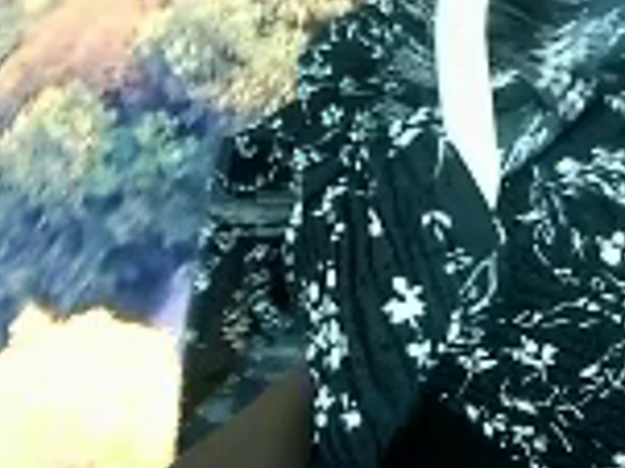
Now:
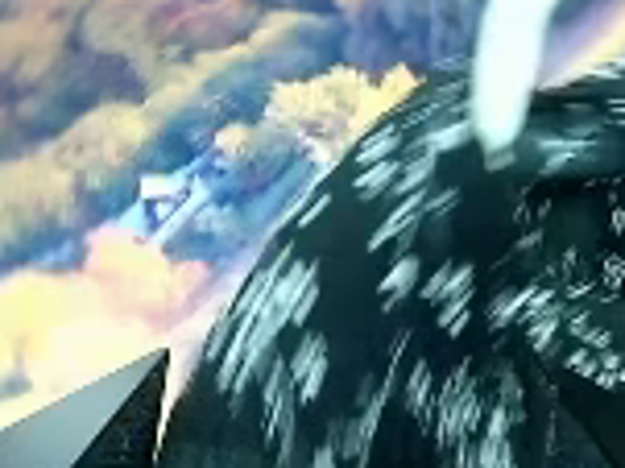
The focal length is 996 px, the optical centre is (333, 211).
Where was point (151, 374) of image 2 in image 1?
on the gripper
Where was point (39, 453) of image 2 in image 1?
on the gripper
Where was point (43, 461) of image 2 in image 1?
on the gripper
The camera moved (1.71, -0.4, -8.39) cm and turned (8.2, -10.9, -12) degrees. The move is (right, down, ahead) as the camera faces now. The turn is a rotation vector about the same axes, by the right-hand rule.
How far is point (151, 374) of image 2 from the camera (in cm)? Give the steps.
In image 1: it moves with the camera, so can't triangulate
Estimated depth ~ 13.4 cm
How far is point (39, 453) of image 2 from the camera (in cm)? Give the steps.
In image 1: it moves with the camera, so can't triangulate
Estimated depth ~ 10.7 cm
